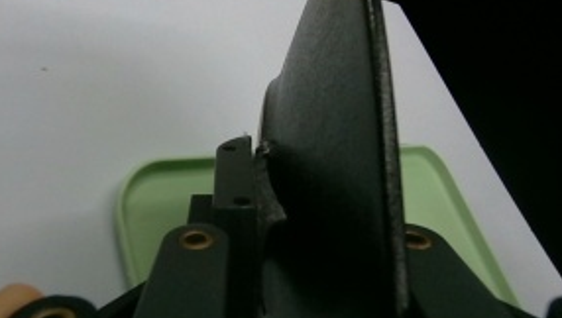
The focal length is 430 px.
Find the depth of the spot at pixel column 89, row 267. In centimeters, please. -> Looks like 20.6cm.
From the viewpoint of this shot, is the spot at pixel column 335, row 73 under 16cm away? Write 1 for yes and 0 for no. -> 1
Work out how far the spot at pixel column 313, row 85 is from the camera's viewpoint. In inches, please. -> Approximately 3.6in.
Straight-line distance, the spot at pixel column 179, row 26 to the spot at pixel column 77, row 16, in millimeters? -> approx 82mm
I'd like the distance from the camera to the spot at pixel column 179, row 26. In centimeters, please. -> Approximately 32.9cm.
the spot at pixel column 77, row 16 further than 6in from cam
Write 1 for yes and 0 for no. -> 1
